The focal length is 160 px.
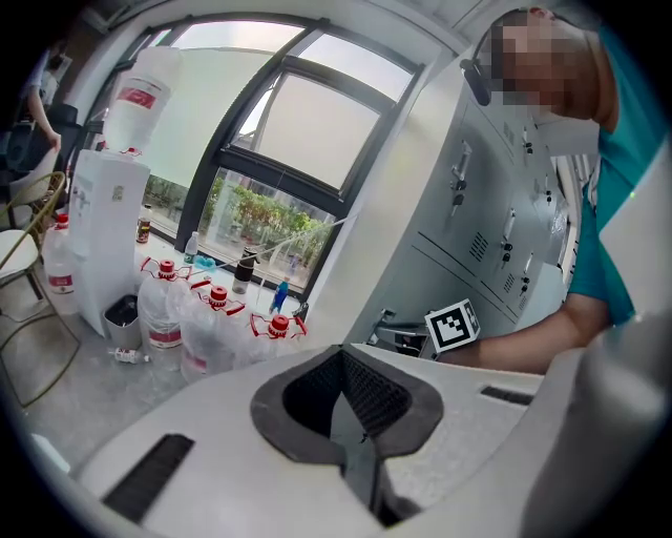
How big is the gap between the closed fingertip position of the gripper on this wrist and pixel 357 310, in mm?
248

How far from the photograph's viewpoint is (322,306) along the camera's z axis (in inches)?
23.60

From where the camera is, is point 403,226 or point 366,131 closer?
point 403,226

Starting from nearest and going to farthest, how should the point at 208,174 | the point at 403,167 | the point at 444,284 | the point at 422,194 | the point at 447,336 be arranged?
the point at 447,336 → the point at 422,194 → the point at 444,284 → the point at 403,167 → the point at 208,174

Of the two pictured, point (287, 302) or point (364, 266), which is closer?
point (364, 266)

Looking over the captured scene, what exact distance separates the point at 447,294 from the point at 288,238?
94.7 centimetres

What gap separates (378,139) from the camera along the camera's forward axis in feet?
2.80

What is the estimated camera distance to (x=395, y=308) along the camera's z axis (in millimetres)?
343

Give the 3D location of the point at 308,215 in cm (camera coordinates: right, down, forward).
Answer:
(-18.6, -33.6, 100.3)

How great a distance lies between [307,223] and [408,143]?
29.48 inches

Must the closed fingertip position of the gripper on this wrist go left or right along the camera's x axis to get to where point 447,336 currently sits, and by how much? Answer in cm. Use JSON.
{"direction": "right", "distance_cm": 16.9}

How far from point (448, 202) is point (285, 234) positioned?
943 millimetres

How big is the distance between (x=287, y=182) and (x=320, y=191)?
0.688ft

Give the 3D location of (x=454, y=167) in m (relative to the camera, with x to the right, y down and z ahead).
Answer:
(0.266, -0.225, 0.275)

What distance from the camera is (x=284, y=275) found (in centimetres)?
108.1

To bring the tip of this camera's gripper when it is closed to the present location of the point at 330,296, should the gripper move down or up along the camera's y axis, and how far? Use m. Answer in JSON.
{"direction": "down", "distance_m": 0.055}

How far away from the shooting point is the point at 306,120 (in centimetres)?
82.3

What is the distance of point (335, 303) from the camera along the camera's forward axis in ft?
1.62

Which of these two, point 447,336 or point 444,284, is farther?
point 444,284

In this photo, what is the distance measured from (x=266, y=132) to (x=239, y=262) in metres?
0.87

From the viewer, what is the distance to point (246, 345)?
0.50 metres

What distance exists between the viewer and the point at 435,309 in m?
0.37

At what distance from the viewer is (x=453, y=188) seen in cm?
28.6

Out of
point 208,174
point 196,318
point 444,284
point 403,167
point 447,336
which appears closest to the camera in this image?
point 447,336

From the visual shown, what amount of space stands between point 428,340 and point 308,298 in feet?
2.83

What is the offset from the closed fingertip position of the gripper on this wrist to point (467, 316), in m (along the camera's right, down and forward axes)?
(0.195, 0.024, 0.088)

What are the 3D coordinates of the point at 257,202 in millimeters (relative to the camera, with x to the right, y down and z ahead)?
(-518, -427, 940)
